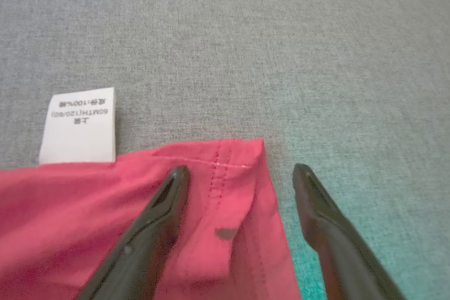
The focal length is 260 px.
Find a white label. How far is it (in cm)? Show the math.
Pixel: (78, 138)
Endpoints: (45, 126), (113, 124)
Size in the image = √((113 - 45)² + (126 - 124)²) = 68 px
Real size ≈ 2.7 cm
Distance from the camera = focal length · real size / size in the image = 260 · 2.7 / 68 = 10.3 cm
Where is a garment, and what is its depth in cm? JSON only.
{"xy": [6, 243], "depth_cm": 8.2}
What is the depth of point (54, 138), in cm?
10.1
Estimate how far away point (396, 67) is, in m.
0.15
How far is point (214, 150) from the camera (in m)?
0.10
